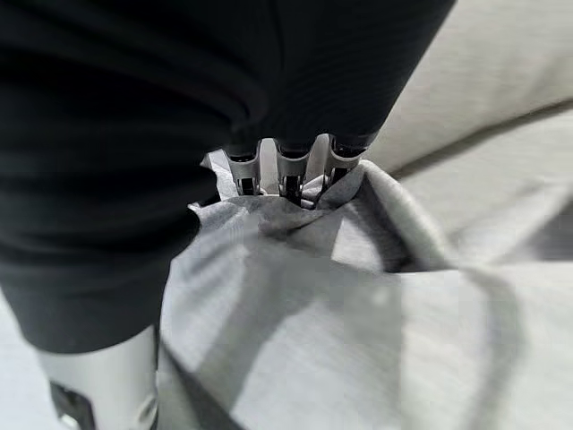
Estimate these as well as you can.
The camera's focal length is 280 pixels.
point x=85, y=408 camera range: 0.067 m.
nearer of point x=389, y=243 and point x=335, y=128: Point x=335, y=128.
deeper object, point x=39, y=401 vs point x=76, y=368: Point x=39, y=401.
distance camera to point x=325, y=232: 0.135 m.
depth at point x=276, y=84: 0.060 m.
